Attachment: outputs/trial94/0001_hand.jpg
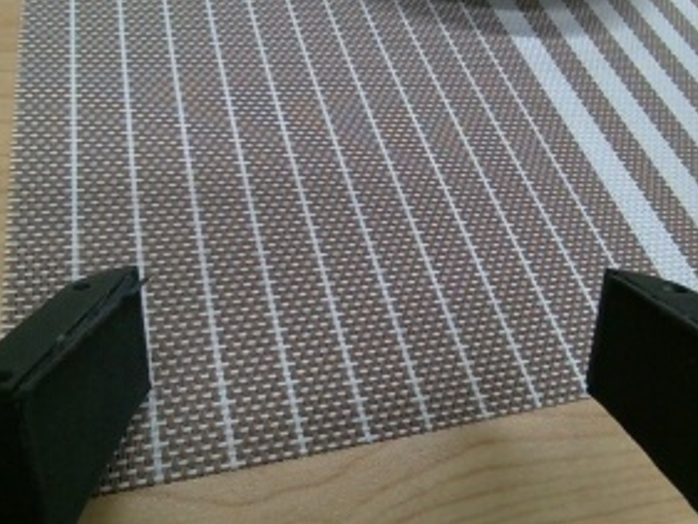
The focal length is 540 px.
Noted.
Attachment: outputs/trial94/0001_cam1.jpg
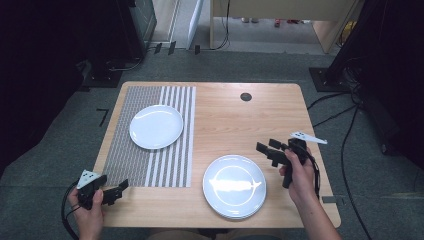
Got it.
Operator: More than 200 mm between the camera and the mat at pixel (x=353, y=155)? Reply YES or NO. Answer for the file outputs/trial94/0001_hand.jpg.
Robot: NO
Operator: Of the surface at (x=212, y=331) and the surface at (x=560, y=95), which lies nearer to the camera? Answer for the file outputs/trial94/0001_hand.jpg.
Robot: The surface at (x=212, y=331), by the look of it.
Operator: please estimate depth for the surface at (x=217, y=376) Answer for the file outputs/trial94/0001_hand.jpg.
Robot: The camera is 107 mm from the surface at (x=217, y=376).
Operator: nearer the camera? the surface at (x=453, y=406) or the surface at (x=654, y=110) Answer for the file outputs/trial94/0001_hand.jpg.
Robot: The surface at (x=453, y=406) is closer.
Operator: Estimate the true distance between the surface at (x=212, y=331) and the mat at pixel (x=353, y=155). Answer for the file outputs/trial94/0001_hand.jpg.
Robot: Straight line: 63 mm.
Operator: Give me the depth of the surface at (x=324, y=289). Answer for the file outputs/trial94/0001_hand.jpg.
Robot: I'd say 123 mm.
